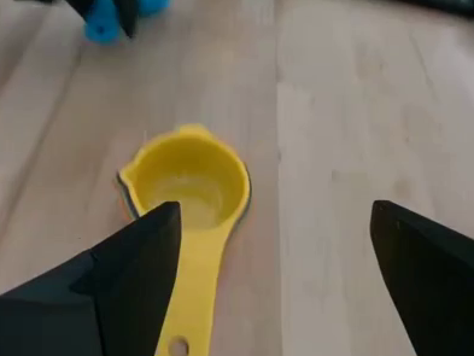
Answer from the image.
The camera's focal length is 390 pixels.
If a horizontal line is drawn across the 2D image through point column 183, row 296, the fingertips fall above it.
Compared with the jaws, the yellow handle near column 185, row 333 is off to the left.
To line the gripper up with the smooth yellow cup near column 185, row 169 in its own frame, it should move 4.5 cm left and 4.9 cm down.
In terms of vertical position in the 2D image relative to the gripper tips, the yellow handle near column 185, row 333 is further down.
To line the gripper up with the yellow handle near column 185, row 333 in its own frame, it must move 9.4 cm down.
